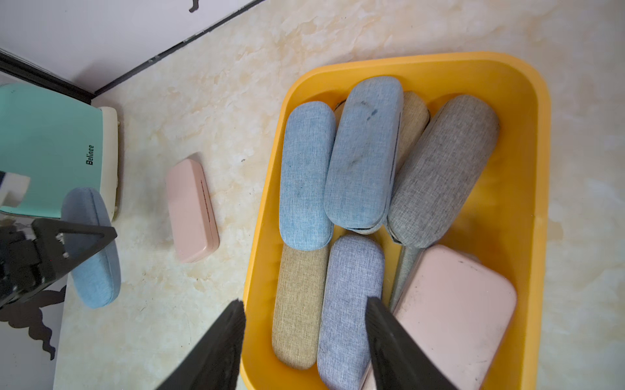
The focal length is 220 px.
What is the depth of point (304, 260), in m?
0.272
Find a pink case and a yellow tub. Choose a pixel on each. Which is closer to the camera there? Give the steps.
Pink case: at (194, 226), depth ≈ 36.2 cm
Yellow tub: at (498, 229), depth ≈ 21.2 cm
Comparison: 21.2 < 36.2
Closer to the camera: yellow tub
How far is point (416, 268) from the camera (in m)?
0.201
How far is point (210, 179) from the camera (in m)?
0.409
